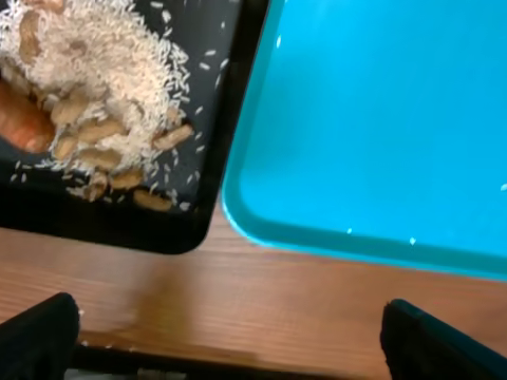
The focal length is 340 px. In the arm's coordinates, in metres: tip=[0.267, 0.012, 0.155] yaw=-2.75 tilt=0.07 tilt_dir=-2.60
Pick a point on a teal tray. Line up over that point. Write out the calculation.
Teal tray: pixel (397, 168)
Going straight down, the gripper lands at: (215, 141)
Offset right in the image ≈ 0.138 m
Offset up in the image ≈ -0.023 m
Image right, in the arm's axes = (cos(yaw), sin(yaw)) = (cos(-2.75), sin(-2.75)) = (-0.924, -0.382)
Image up, in the arm's axes = (-sin(yaw), cos(yaw)) = (0.382, -0.924)
Move = offset right * image right + offset up * image up = 0.138 * (-0.924, -0.382) + (-0.023) * (0.382, -0.924) = (-0.136, -0.031) m
Goal = tip + move = (0.267, 0.012) + (-0.136, -0.031) = (0.131, -0.019) m
Length of the move = sqrt((-0.136)^2 + (-0.031)^2) = 0.139 m
Lined up before moving (within 0.02 m)? 0.139 >= 0.02, so no
